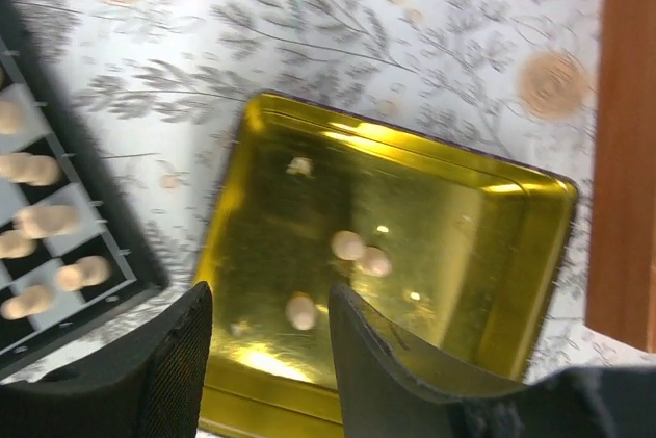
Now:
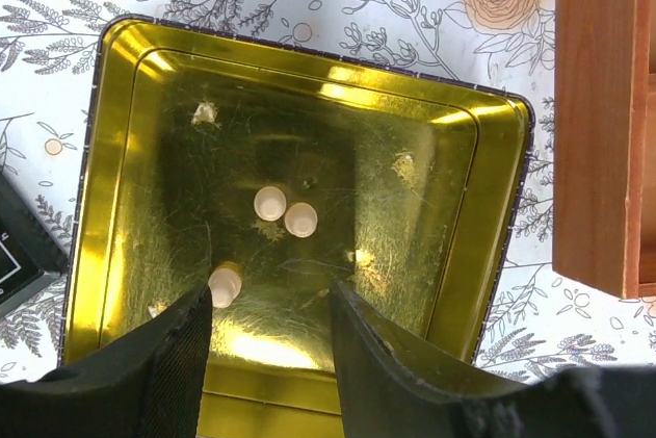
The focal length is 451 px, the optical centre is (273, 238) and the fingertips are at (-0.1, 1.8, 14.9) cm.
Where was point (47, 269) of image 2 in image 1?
[154, 283]
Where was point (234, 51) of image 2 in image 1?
[331, 120]
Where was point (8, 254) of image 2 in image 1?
[123, 267]
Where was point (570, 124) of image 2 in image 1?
[605, 202]
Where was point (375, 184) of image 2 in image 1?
[436, 237]
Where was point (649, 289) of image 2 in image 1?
out of view
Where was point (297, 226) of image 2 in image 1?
[371, 267]
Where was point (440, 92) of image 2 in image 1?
[496, 166]
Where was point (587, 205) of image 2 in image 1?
[618, 271]
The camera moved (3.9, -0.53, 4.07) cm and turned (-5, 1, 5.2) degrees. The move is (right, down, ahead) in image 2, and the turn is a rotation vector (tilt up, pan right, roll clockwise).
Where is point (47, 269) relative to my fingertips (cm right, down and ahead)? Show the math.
In image 1: (154, 283)
Lens distortion: small
Corrected for the turn = (154, 283) rotated by (5, -1, -5.2) degrees = (149, 255)
Disparity in x = 149 - 47 = 102 px
Pixels from centre = 149 - 273 = -124 px
Depth = (focal length * move right - pixels from centre * move ahead) / disparity = (451 * 3.9 - (-124) * 4.07) / 102 = (1758.9 - (-504.68)) / 102 = 2263.58 / 102 = 22.2 cm
Right of the camera = (x - centre x) * depth / focal length = (47 - 273) * 22.2 / 451 = -11.1 cm
Down from the camera = (y - centre y) * depth / focal length = (269 - 238) * 22.2 / 451 = 1.5 cm
Offset = (right, down, depth) - fingertips = (-11.1, 1.5, 22.2) - (-0.1, 1.8, 14.9) = (-11.0, -0.3, 7.3) cm
Would the fingertips close on that exact spot? no
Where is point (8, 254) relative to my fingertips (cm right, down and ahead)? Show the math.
In image 1: (123, 267)
Lens distortion: small
Corrected for the turn = (123, 267) rotated by (5, -1, -5.2) degrees = (116, 242)
Disparity in x = 116 - 8 = 108 px
Pixels from centre = 116 - 273 = -157 px
Depth = (focal length * move right - pixels from centre * move ahead) / disparity = (451 * 3.9 - (-157) * 4.07) / 108 = (1758.9 - (-638.99)) / 108 = 2397.89 / 108 = 22.2 cm
Right of the camera ≈ -13.2 cm
Down from the camera ≈ 0.8 cm
Offset = (right, down, depth) - fingertips = (-13.2, 0.8, 22.2) - (-0.1, 1.8, 14.9) = (-13.1, -1.0, 7.3) cm
Would the fingertips close on that exact spot? no
